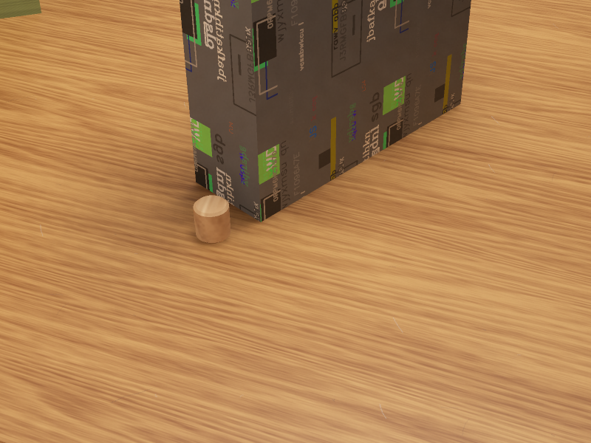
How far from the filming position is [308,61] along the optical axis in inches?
21.66

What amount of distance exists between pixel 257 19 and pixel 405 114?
0.559 feet

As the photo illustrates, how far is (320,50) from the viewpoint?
1.818 feet

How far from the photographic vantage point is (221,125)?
56.7 cm

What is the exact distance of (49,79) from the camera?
0.729 meters

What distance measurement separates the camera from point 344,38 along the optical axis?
1.853 feet

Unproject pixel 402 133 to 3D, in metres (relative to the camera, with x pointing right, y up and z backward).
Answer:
(0.072, 0.059, -0.653)

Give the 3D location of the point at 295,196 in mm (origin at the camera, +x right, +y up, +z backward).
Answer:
(0, 15, -597)

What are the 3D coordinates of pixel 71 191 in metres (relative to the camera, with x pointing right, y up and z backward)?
(-0.141, 0.019, -0.612)

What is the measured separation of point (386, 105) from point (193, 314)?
0.198 m

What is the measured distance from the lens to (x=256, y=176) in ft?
1.852

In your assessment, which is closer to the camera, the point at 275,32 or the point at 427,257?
the point at 275,32

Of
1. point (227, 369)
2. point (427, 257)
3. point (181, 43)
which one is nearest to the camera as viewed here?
point (227, 369)

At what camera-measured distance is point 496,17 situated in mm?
804

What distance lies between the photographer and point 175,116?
26.93 inches

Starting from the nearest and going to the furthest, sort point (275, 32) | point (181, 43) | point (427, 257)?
point (275, 32)
point (427, 257)
point (181, 43)

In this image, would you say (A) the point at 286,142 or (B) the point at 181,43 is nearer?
(A) the point at 286,142

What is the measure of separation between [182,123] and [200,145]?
0.088 meters

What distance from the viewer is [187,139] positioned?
25.98 inches

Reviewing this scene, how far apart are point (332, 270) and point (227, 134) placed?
101mm

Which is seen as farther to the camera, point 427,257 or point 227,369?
point 427,257

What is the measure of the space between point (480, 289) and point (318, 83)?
150 millimetres

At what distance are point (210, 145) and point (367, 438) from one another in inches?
8.52
